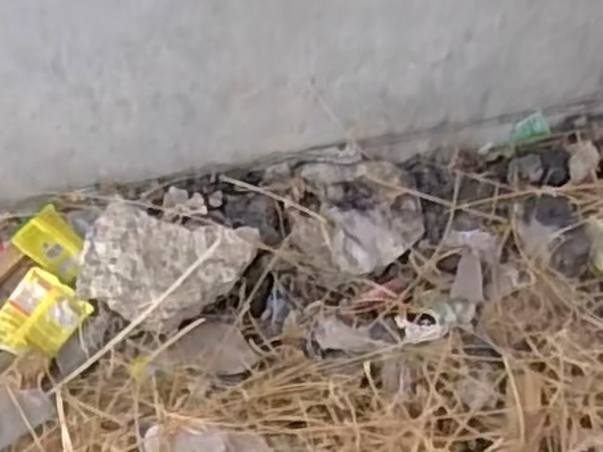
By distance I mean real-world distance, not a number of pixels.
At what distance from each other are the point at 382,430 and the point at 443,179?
599 mm

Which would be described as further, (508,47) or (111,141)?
(508,47)

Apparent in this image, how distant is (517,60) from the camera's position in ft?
4.472

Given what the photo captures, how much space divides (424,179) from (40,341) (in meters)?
0.685

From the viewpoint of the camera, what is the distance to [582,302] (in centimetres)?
120.1

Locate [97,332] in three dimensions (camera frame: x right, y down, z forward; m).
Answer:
(-0.271, 0.140, 1.097)

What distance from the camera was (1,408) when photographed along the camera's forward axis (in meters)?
0.964

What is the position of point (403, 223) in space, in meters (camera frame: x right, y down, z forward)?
(0.151, -0.002, 1.300)

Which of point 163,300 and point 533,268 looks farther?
point 533,268

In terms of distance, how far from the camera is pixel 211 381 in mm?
1039

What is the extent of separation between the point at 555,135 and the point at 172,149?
2.139 ft

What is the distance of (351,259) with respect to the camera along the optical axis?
120.1 centimetres

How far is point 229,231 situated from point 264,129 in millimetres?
208

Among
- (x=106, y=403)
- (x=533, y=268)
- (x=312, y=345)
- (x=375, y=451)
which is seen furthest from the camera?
(x=533, y=268)

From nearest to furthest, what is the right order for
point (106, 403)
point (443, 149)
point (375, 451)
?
point (375, 451), point (106, 403), point (443, 149)

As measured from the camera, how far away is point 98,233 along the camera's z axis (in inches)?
42.94

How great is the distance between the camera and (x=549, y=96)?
1436 mm

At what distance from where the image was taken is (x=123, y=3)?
41.94 inches

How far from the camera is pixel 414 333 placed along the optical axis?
1.141 metres

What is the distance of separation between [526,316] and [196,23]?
0.592 meters

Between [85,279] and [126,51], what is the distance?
0.985ft

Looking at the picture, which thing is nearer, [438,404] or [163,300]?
[438,404]

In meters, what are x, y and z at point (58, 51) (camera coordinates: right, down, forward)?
(-0.306, -0.220, 1.064)
